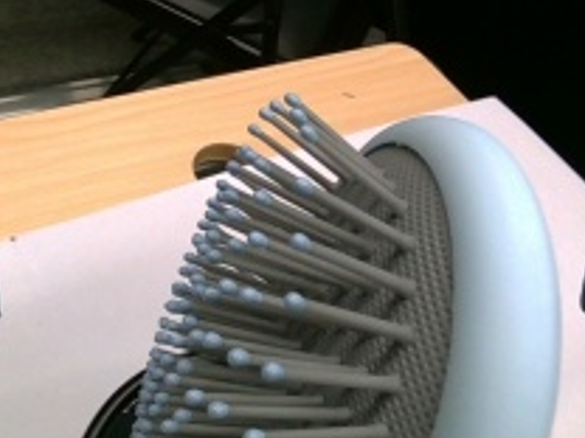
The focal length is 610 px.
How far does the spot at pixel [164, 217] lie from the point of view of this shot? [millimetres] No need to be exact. 335 millimetres
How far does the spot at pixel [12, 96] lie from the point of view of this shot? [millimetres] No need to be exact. 1190 millimetres
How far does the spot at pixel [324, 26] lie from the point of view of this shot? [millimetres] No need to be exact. 939 millimetres
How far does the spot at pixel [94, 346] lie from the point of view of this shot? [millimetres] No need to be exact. 280 millimetres
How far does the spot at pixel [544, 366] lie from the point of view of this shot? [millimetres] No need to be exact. 64 millimetres
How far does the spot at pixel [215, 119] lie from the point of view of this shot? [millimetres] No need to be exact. 427 millimetres
